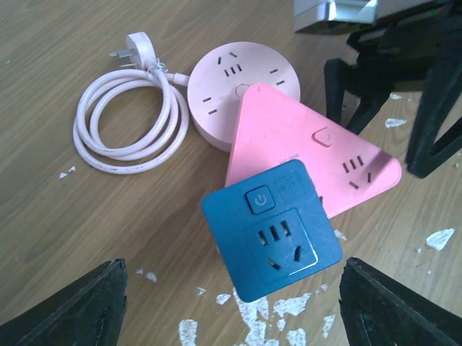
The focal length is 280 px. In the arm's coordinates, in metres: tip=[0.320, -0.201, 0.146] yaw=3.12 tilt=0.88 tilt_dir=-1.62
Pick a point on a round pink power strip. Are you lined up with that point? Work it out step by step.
Round pink power strip: at (236, 65)
Spot straight below the gripper: (230, 287)
Error right in the picture ≈ 0.008 m
Error up in the picture ≈ 0.189 m
Picture right, in the arm's axes = (cos(yaw), sin(yaw)) = (cos(3.12), sin(3.12)) = (-1.000, 0.022)
Picture up, in the arm's axes = (-sin(yaw), cos(yaw)) = (-0.022, -1.000)
Move = error right × picture right + error up × picture up = 0.008 × (-1.000, 0.022) + 0.189 × (-0.022, -1.000) = (-0.012, -0.189) m
Goal = tip + move = (0.320, -0.201) + (-0.012, -0.189) = (0.308, -0.390) m
Length of the move = √((-0.012)² + (-0.189)²) = 0.189 m
Lined up (within 0.02 m)? 0.189 ≥ 0.02, so no
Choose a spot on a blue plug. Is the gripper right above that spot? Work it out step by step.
Blue plug: at (275, 237)
Spot straight below the gripper: (230, 287)
Error right in the picture ≈ 0.023 m
Error up in the picture ≈ 0.024 m
Picture right, in the arm's axes = (cos(yaw), sin(yaw)) = (cos(3.12), sin(3.12)) = (-1.000, 0.022)
Picture up, in the arm's axes = (-sin(yaw), cos(yaw)) = (-0.022, -1.000)
Move = error right × picture right + error up × picture up = 0.023 × (-1.000, 0.022) + 0.024 × (-0.022, -1.000) = (-0.024, -0.023) m
Goal = tip + move = (0.320, -0.201) + (-0.024, -0.023) = (0.296, -0.224) m
Length of the move = √((-0.024)² + (-0.023)²) = 0.033 m
Lined up (within 0.02 m)? 0.033 ≥ 0.02, so no
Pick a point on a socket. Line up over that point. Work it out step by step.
Socket: at (278, 130)
Spot straight below the gripper: (230, 287)
Error right in the picture ≈ 0.038 m
Error up in the picture ≈ 0.111 m
Picture right, in the arm's axes = (cos(yaw), sin(yaw)) = (cos(3.12), sin(3.12)) = (-1.000, 0.022)
Picture up, in the arm's axes = (-sin(yaw), cos(yaw)) = (-0.022, -1.000)
Move = error right × picture right + error up × picture up = 0.038 × (-1.000, 0.022) + 0.111 × (-0.022, -1.000) = (-0.040, -0.110) m
Goal = tip + move = (0.320, -0.201) + (-0.040, -0.110) = (0.280, -0.311) m
Length of the move = √((-0.040)² + (-0.110)²) = 0.117 m
Lined up before the move (within 0.02 m)? 0.117 ≥ 0.02, so no
